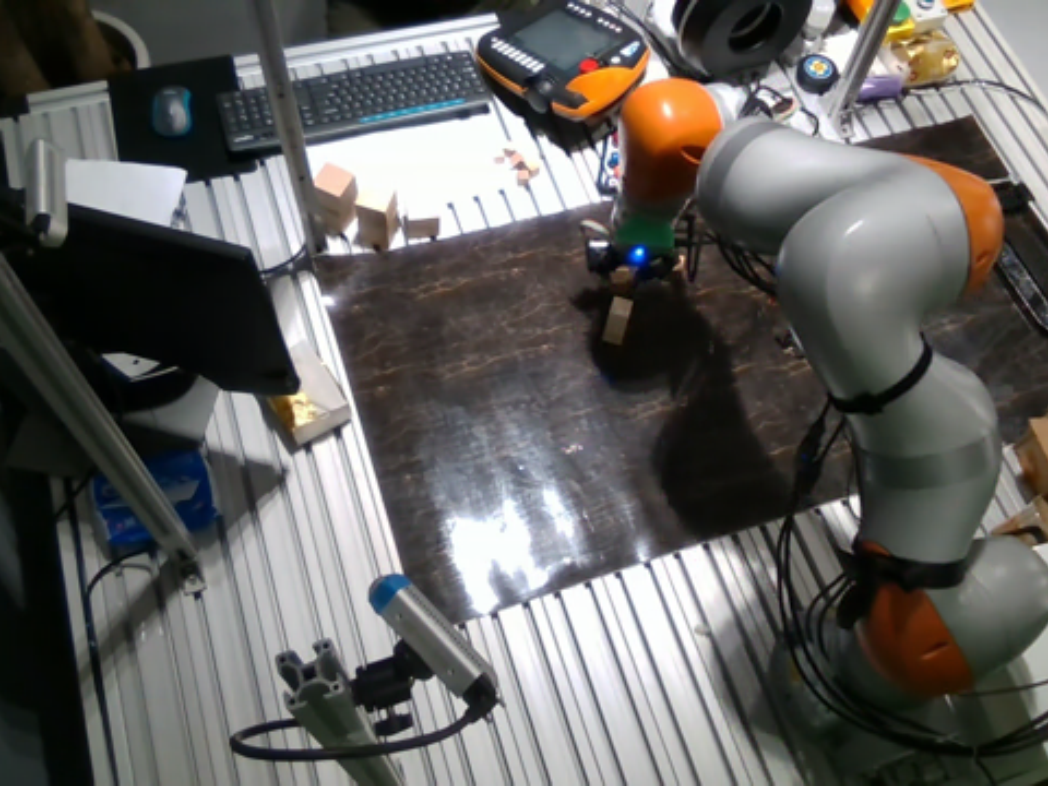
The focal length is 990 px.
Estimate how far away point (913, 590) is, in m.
0.939
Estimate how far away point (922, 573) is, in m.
0.935
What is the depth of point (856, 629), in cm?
98.5
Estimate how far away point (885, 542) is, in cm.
95.4
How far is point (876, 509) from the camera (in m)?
0.961
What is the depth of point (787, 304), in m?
0.892
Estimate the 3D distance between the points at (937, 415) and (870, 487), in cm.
10.9
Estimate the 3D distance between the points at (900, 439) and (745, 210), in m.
0.278
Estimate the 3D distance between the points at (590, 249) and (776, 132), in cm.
47.5
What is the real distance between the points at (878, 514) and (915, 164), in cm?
33.3
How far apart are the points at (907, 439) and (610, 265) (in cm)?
66.7
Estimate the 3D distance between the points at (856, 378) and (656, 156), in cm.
40.9
